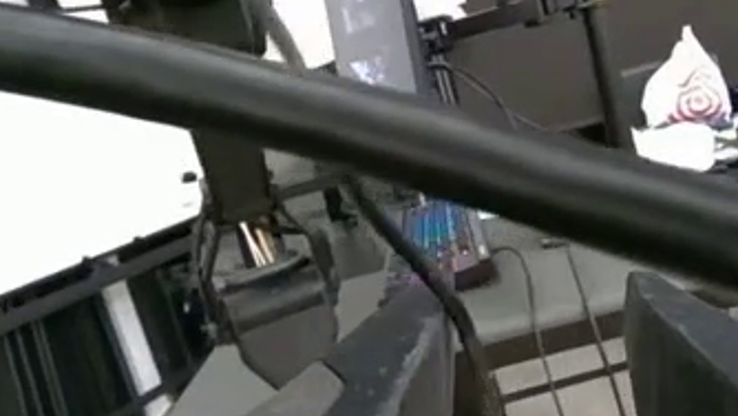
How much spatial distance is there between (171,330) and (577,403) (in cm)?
186.5

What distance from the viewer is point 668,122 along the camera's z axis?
2.690m

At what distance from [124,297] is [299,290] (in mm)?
2863

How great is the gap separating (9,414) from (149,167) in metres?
1.009

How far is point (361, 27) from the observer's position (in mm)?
1009

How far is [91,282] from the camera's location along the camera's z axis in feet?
9.315

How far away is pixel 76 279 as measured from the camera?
111.31 inches

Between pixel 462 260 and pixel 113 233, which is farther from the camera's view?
pixel 113 233

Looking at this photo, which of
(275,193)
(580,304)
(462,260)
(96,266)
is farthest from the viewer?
(96,266)

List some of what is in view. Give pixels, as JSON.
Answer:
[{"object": "cord", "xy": [420, 275]}]

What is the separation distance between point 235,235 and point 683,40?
284.0 centimetres

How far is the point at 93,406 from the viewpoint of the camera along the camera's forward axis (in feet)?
9.471

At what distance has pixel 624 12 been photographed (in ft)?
9.606

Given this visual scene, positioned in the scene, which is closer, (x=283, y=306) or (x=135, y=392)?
(x=283, y=306)

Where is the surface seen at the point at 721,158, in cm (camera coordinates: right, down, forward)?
(133.5, -18.6, 253.7)

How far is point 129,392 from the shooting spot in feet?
10.042

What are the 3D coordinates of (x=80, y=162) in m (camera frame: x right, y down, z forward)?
(-1.044, -0.172, 2.808)

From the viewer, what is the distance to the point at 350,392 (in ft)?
0.227
